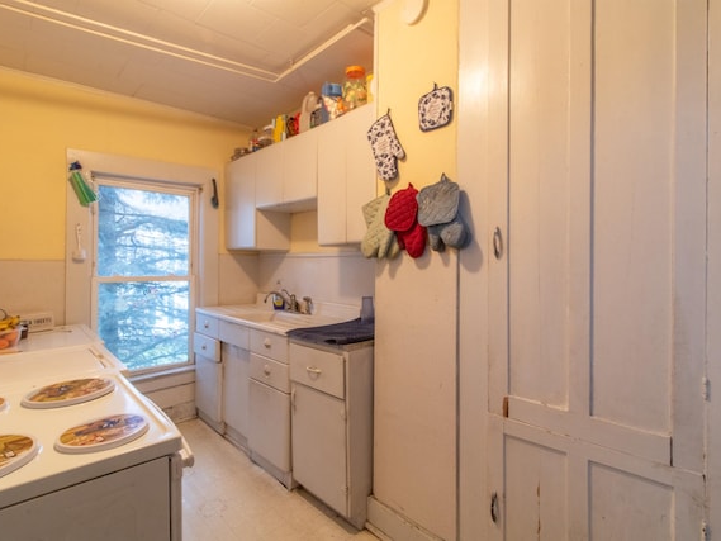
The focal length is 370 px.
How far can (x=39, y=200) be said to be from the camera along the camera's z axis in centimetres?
245

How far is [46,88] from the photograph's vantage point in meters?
2.45

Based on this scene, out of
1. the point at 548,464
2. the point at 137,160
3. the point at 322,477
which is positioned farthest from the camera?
the point at 137,160

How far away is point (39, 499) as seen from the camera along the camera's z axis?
771mm

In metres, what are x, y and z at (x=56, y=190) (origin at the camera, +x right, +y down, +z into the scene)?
(-2.13, -0.56, 2.51)

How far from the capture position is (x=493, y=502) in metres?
1.34

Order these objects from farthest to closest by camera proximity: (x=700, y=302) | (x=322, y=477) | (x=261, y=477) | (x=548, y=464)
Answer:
(x=261, y=477) > (x=322, y=477) > (x=548, y=464) > (x=700, y=302)

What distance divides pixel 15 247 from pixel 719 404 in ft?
11.5

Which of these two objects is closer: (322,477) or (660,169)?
(660,169)

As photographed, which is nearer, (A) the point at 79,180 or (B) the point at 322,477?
(B) the point at 322,477

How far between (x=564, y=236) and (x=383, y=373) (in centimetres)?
99

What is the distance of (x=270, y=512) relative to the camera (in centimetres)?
194

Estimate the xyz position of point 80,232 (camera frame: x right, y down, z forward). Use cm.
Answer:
(-201, -27, 258)

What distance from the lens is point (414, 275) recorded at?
64.1 inches

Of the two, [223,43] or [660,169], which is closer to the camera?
[660,169]

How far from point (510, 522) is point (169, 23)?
2720mm

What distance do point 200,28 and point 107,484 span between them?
2131mm

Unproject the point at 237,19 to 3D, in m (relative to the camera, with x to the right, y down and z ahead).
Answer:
(-0.64, -1.30, 1.89)

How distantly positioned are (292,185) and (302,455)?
1.66 meters

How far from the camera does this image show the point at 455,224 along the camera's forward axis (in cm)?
141

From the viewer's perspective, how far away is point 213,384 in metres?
2.81

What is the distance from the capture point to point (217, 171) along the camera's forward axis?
3224 mm

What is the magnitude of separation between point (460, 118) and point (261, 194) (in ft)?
5.79
